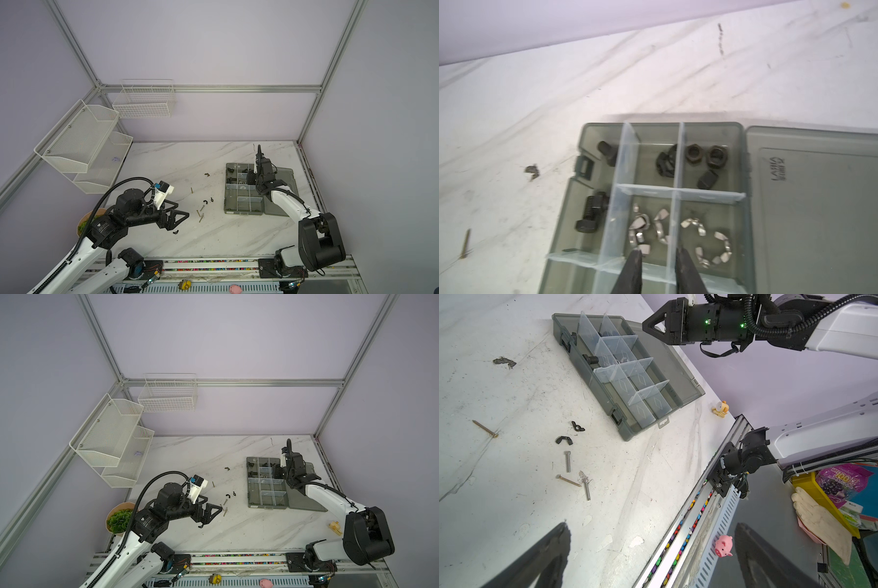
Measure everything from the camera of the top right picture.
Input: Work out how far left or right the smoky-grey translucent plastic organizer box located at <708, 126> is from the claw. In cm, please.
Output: Measured sideways from the fingers, the position of the smoky-grey translucent plastic organizer box located at <708, 126> is 6.1 cm right.
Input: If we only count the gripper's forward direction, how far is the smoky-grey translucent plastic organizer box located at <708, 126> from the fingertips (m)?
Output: Measured along the approach axis, the fingertips are short of the smoky-grey translucent plastic organizer box located at <708, 126> by 0.133 m.
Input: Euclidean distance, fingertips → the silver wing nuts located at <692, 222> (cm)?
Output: The silver wing nuts located at <692, 222> is located 12.6 cm from the end effector's fingertips.
